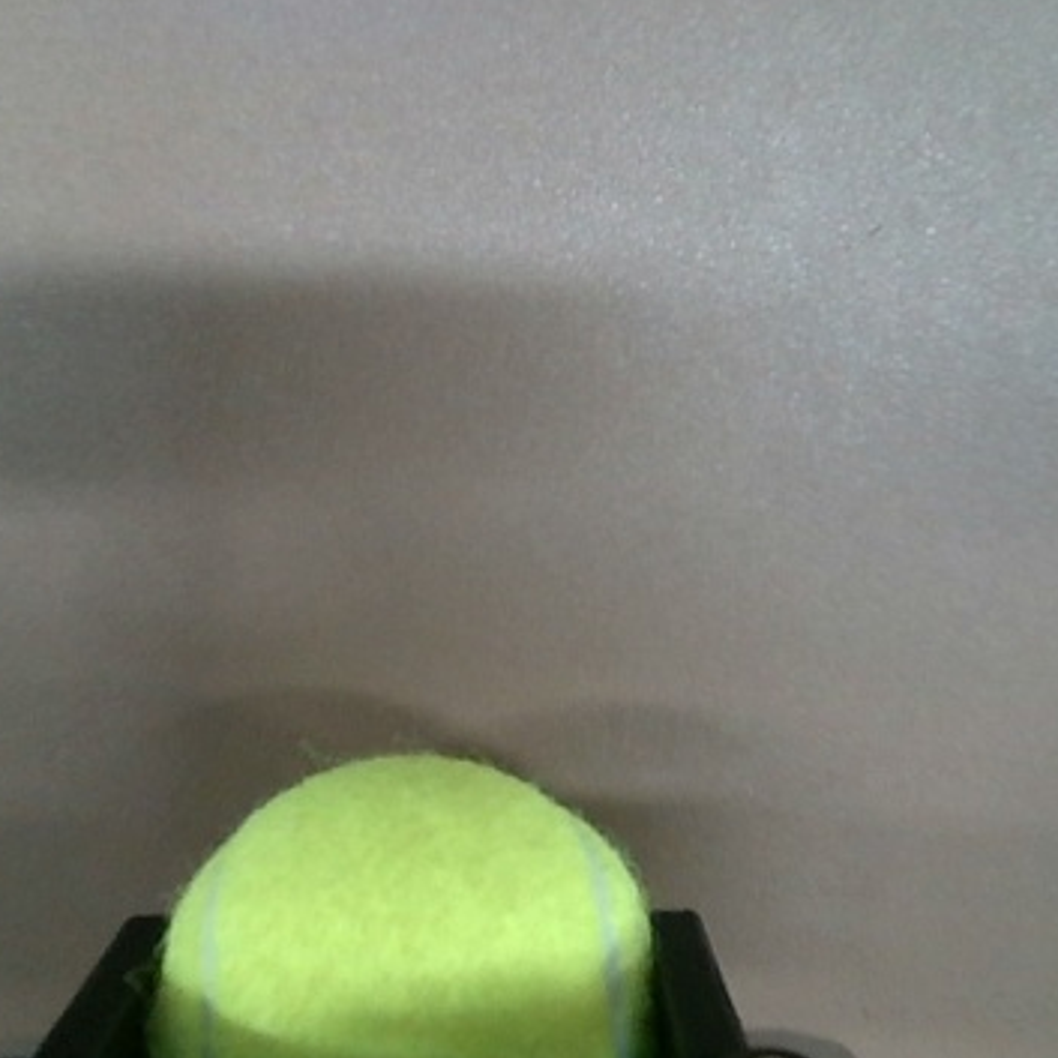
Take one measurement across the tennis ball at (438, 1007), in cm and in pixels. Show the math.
Physical span ~ 5.5 cm
Edge pixels: (157, 1007), (645, 1007)
Apparent span = 645 - 157 = 488 px
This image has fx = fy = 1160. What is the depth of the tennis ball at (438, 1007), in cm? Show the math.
Distance from the camera = focal length * physical span / apparent span = 1160 * 5.5 / 488 = 13.1 cm
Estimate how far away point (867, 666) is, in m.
0.17
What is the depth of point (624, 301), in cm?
16.5
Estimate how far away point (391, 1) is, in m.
0.16
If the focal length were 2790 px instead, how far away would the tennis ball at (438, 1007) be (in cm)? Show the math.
Distance from the camera = focal length * physical span / apparent span = 2790 * 5.5 / 488 = 31.4 cm
